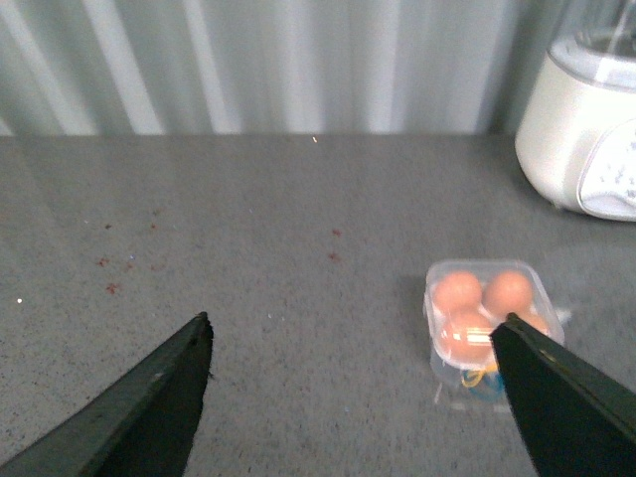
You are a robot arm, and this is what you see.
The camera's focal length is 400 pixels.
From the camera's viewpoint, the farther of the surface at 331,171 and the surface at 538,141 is the surface at 331,171.
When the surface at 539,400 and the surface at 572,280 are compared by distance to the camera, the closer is the surface at 539,400.
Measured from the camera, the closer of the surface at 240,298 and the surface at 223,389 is the surface at 223,389.
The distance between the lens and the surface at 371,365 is 360 millimetres.
